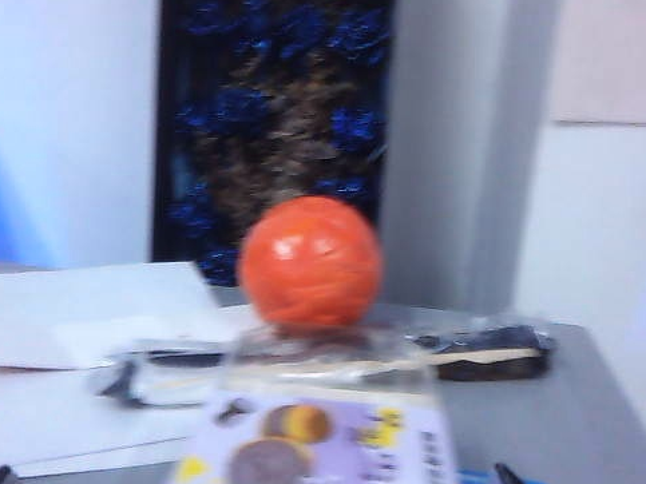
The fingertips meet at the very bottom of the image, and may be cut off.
Input: Is the orange ball at 310,256 less than 6 inches from where the fingers end? True or false?
Output: False
